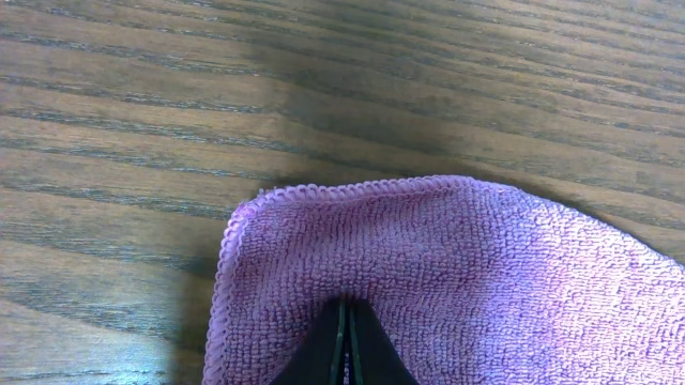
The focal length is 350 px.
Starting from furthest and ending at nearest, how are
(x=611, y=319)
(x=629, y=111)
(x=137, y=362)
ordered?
(x=629, y=111)
(x=611, y=319)
(x=137, y=362)

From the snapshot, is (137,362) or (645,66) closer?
(137,362)

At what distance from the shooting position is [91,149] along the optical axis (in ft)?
0.315

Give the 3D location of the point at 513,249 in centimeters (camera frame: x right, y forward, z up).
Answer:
(5.2, 10.7, -1.8)

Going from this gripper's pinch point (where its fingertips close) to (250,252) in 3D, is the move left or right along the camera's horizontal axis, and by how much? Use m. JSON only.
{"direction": "left", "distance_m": 0.025}

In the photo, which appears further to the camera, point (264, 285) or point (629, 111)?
point (629, 111)

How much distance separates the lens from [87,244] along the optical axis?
0.092m

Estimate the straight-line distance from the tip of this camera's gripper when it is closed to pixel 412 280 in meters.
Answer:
0.023

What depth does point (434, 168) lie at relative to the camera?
113 millimetres

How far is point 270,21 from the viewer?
11.2cm

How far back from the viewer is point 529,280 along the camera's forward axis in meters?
0.108

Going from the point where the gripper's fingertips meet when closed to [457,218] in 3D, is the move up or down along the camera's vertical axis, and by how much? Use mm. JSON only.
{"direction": "up", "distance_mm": 26}

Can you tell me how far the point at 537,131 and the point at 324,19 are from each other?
0.274ft

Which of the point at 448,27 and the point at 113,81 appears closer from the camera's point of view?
the point at 113,81

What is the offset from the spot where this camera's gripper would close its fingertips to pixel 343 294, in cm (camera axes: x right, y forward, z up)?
(0.0, 0.3, 0.5)

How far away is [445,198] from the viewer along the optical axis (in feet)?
0.350

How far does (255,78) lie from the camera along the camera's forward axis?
0.353 feet

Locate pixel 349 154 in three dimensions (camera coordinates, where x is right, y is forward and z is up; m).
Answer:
(0.001, 0.109, 0.012)

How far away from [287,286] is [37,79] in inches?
3.57

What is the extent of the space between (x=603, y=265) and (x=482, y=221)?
45 millimetres

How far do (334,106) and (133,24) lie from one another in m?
0.065

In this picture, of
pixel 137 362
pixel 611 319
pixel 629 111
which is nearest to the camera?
pixel 137 362

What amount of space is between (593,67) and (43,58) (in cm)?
18.4

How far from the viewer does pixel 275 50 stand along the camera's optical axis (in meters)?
0.110

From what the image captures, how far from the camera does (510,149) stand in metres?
0.120

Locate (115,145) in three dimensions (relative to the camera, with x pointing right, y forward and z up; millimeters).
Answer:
(-65, 97, 13)

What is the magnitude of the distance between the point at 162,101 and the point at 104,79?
1.7cm
